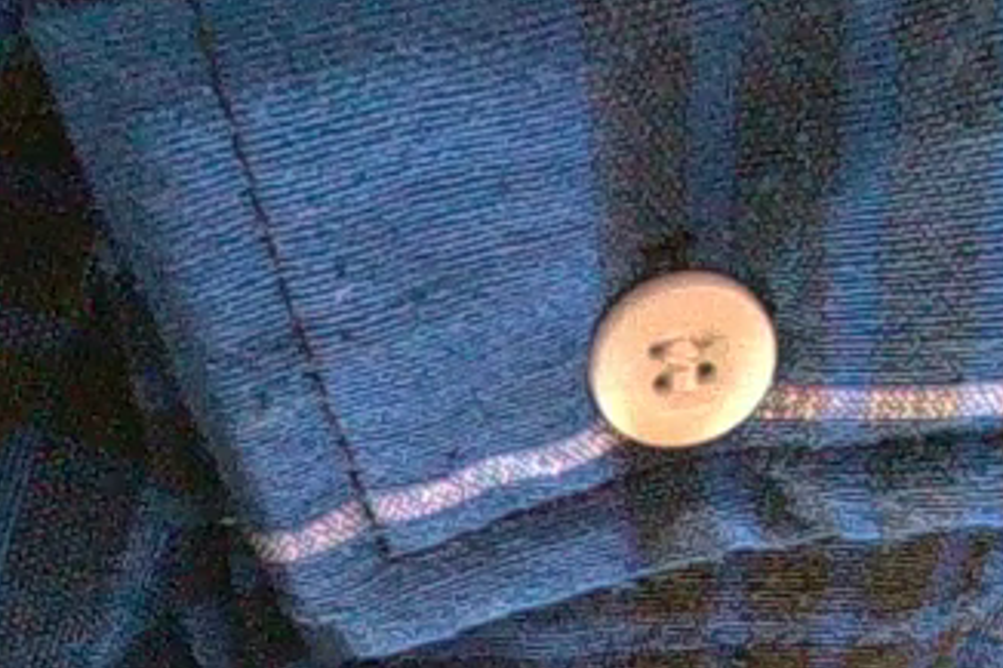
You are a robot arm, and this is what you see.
the white button at (684, 352) breadth: 1.1 cm
the plaid shirt at (96, 167) distance from lens: 6.1 cm
